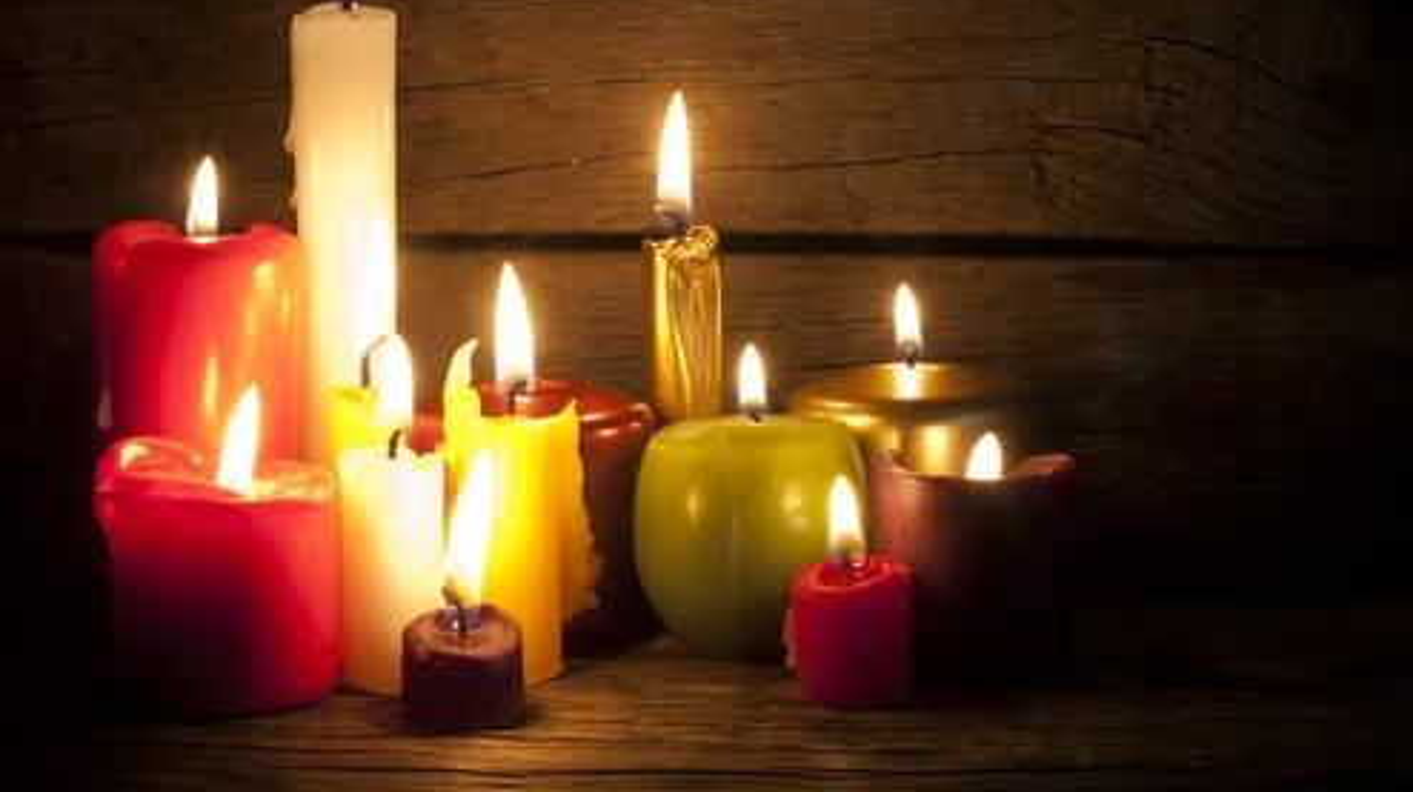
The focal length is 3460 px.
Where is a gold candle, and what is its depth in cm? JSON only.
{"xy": [682, 287], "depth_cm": 106.7}
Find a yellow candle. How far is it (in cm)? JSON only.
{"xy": [524, 484], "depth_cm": 101.4}
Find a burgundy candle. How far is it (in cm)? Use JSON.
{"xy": [464, 630], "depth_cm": 98.5}
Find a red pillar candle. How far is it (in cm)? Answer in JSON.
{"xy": [221, 573], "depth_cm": 97.9}
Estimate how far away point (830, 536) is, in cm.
101.1
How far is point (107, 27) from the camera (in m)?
1.15
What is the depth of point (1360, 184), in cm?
113.6
